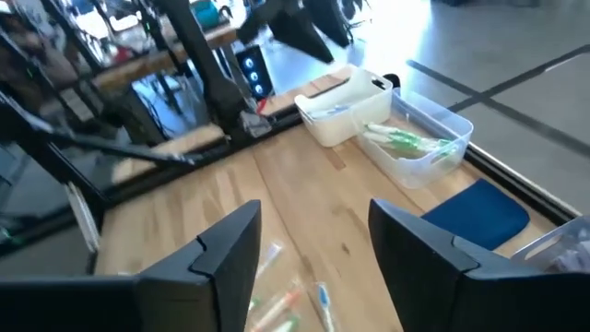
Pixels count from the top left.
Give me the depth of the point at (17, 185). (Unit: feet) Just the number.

8.5

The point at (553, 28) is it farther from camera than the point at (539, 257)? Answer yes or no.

Yes.

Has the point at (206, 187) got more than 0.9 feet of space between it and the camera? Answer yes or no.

Yes.

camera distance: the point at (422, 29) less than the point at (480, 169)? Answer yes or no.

No.

